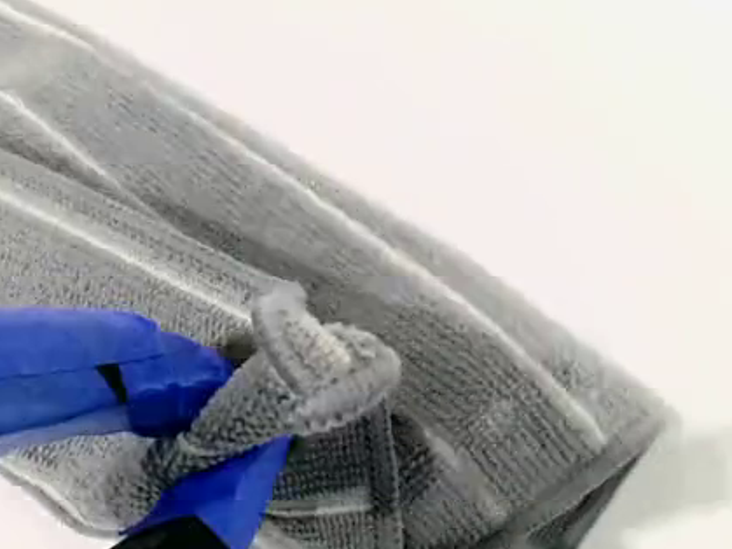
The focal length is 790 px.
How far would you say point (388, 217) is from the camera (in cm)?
18.0

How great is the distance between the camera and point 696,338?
17.6cm

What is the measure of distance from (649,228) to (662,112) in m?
0.02

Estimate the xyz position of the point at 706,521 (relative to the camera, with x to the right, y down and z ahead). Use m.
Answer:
(0.079, 0.058, 0.184)

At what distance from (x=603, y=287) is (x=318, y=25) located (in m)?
0.09

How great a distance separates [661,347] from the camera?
0.586ft

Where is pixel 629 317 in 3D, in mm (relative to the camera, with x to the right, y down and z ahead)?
(59, 10, 179)

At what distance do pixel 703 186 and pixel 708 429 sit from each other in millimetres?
54

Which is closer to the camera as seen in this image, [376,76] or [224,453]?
[224,453]

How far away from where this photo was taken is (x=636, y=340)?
18.0 centimetres

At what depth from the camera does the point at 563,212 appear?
0.582ft

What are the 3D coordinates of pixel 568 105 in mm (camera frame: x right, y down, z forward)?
(43, -35, 172)

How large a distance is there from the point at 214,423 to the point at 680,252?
10.7cm

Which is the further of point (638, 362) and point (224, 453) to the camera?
point (638, 362)

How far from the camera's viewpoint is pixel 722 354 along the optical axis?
0.574ft

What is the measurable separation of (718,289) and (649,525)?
0.06 m

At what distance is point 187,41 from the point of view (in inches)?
7.62

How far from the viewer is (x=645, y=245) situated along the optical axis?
17.4cm

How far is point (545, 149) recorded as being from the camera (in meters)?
0.18

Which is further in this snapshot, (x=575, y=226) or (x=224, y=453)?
(x=575, y=226)

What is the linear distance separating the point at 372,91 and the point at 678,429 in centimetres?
10.4
